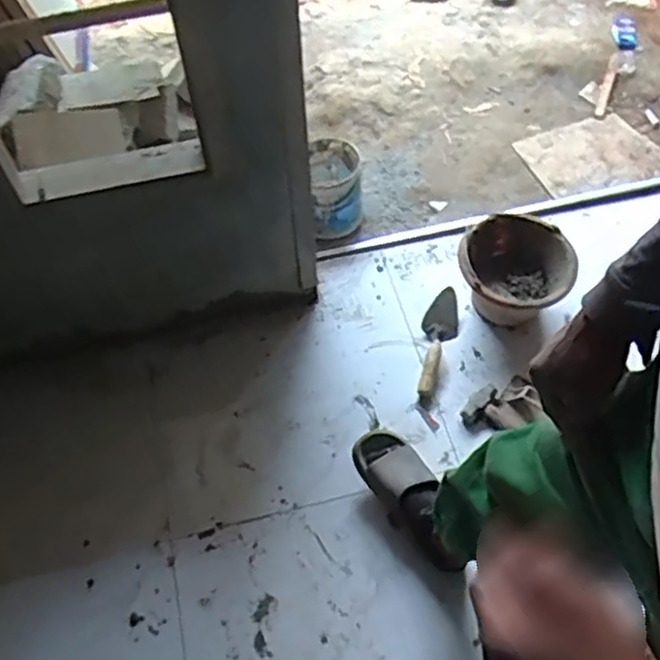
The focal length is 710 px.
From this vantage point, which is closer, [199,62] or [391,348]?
[199,62]

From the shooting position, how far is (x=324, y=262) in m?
1.797

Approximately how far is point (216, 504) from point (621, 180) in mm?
1513

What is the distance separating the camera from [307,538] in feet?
4.681

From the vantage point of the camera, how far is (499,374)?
1.614 m

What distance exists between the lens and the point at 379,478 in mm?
1414

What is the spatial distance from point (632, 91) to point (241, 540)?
1944 millimetres

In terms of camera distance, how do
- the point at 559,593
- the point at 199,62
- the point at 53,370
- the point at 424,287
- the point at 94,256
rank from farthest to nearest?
the point at 424,287
the point at 53,370
the point at 94,256
the point at 199,62
the point at 559,593

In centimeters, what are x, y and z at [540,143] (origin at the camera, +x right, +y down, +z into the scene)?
(65.2, -57.7, 220.0)

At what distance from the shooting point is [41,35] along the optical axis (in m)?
1.705

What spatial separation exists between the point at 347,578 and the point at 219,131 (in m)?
0.883

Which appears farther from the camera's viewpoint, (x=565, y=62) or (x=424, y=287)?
(x=565, y=62)

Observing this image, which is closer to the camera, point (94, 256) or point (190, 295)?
point (94, 256)

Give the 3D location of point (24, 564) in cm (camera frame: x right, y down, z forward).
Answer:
(-66.2, 50.8, 155.3)

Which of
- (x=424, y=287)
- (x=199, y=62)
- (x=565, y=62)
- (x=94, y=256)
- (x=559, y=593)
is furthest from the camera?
(x=565, y=62)

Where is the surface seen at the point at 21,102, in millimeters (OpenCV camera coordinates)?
(-846, -626, 1946)

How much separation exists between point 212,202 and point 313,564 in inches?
29.17

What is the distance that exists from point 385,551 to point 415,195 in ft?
3.558

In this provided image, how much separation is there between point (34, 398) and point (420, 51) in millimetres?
1834

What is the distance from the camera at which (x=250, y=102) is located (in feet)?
4.276

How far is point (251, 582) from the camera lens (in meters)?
1.385

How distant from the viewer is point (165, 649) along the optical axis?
132.0cm

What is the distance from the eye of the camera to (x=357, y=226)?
1953 millimetres
